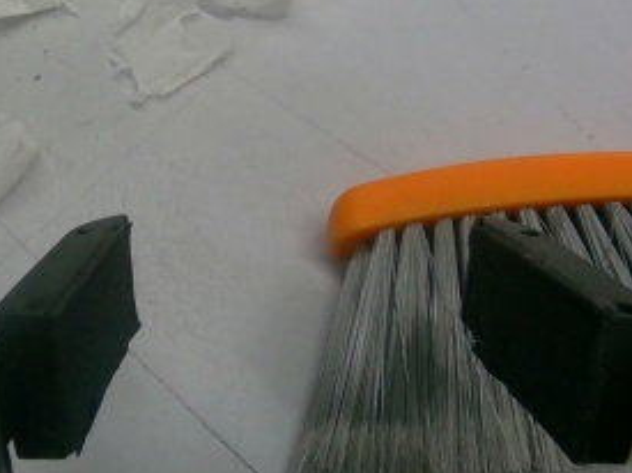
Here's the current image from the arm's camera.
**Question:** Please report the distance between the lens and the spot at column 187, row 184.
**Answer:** From the lens, the spot at column 187, row 184 is about 15.3 cm away.

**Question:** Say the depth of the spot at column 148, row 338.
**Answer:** From the viewpoint of this photo, the spot at column 148, row 338 is 13.1 cm away.

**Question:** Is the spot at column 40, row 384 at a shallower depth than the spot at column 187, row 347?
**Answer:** yes

